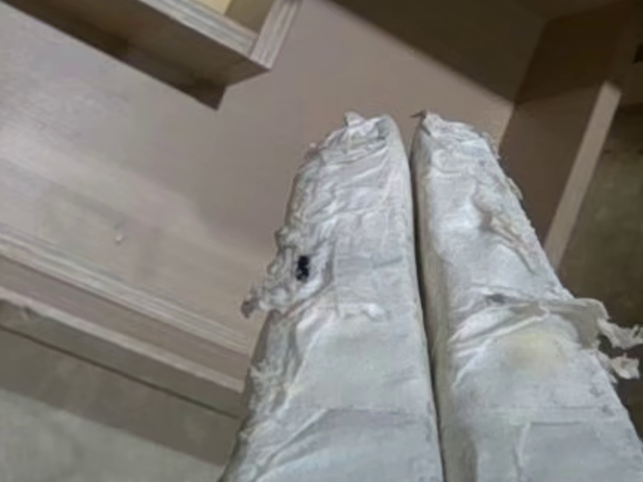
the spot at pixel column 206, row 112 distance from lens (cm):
72.7
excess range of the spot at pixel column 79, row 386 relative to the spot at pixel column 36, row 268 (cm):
30.2
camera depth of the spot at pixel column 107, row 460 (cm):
95.0
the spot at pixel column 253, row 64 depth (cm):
62.8
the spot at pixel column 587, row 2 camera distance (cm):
78.7
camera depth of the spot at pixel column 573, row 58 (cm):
78.7
